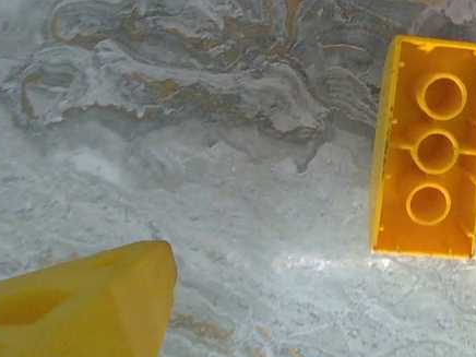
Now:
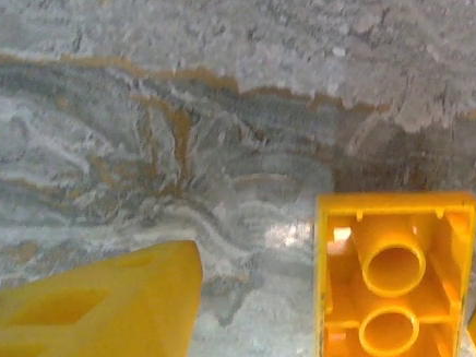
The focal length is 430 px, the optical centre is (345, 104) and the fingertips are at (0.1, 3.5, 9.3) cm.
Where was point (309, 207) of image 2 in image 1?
[377, 75]
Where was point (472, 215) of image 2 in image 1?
out of view
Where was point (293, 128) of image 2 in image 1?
[371, 10]
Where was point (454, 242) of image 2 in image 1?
out of view
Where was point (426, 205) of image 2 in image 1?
[469, 46]
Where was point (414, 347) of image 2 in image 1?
[453, 171]
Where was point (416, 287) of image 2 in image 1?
[458, 115]
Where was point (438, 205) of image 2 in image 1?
out of view
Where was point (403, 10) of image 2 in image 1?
out of view
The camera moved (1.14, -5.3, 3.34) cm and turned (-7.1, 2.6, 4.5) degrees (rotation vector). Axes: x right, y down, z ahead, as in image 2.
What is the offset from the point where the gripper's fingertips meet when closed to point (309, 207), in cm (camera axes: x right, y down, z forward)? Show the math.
In image 1: (377, 75)
Lens distortion: small
Without the rotation = (377, 75) rotated by (7.1, -2.6, -4.5) degrees = (353, 19)
Disparity in y = 19 - 207 = -188 px
Pixels from centre = 19 - 104 = -85 px
Depth = (focal length · move down - pixels from centre · move ahead) / disparity = (430 · (-5.3) - (-85) · 3.34) / (-188) = (-2279 - (-283.9)) / (-188) = -1995.1 / (-188) = 10.6 cm
Right of the camera = (x - centre x) · depth / focal length = (309 - 345) · 10.6 / 430 = -0.9 cm
Down from the camera = (y - centre y) · depth / focal length = (207 - 104) · 10.6 / 430 = 2.5 cm
Offset = (right, down, depth) - fingertips = (-0.9, 2.5, 10.6) - (0.1, 3.5, 9.3) = (-1.0, -1.0, 1.3) cm
Between the fingers? no
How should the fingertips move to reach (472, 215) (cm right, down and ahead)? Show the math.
In image 1: out of view, so can't triangulate
Depth by eye ≈ 8.5 cm
Right of the camera = (x - centre x) · depth / focal length = (472 - 345) · 8.5 / 430 = 2.5 cm
Down from the camera = (y - centre y) · depth / focal length = (215 - 104) · 8.5 / 430 = 2.2 cm
Offset = (right, down, depth) - fingertips = (2.5, 2.2, 8.5) - (0.1, 3.5, 9.3) = (2.4, -1.3, -0.8) cm
Between the fingers? maybe
